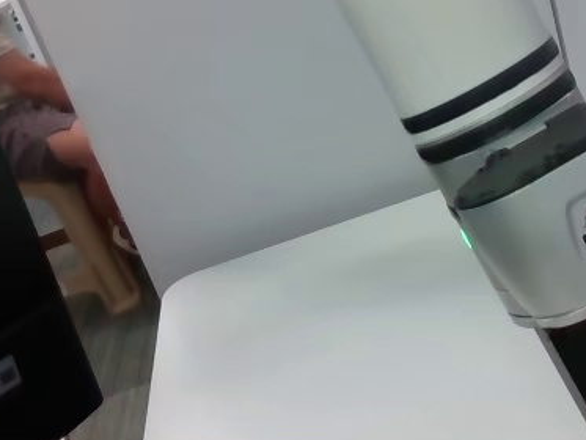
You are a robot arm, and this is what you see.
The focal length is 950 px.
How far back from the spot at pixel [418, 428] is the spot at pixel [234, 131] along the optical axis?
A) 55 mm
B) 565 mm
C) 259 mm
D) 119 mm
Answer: C)
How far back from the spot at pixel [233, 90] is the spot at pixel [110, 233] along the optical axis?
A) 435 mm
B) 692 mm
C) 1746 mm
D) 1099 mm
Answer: C)
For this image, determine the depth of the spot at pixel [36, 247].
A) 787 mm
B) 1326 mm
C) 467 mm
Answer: A)
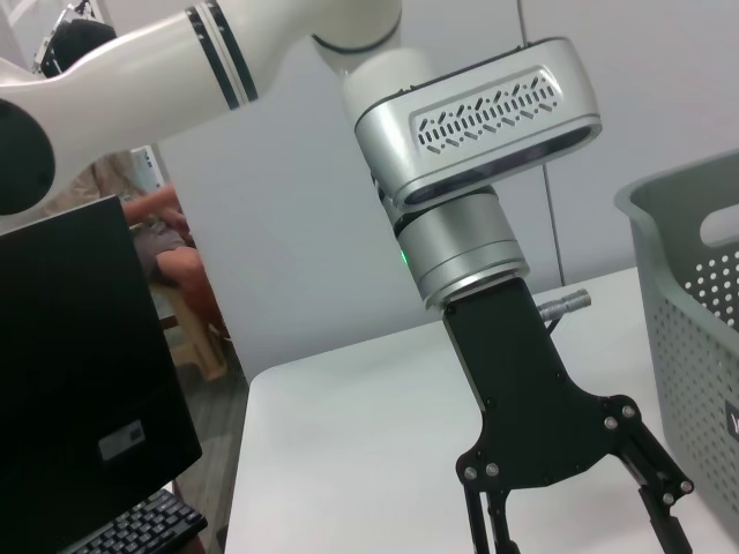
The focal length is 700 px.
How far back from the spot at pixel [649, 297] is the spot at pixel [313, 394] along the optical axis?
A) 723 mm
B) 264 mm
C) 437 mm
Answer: B)
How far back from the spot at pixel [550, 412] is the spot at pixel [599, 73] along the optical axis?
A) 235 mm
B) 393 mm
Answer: B)
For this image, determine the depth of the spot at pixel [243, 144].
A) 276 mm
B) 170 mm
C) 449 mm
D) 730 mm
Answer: D)
